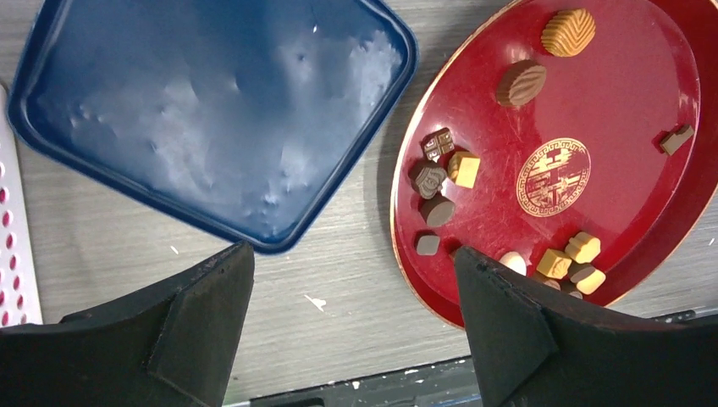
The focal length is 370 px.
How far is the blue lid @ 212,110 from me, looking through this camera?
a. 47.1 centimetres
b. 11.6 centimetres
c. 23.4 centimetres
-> c
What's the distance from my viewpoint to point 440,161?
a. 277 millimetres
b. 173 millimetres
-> a
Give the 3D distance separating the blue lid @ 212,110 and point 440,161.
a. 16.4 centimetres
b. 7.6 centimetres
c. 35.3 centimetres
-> a
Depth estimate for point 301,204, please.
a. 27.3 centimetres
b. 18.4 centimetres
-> a
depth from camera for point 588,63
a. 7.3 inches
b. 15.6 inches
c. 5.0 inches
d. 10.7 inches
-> d
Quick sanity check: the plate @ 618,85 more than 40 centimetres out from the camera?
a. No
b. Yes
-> a
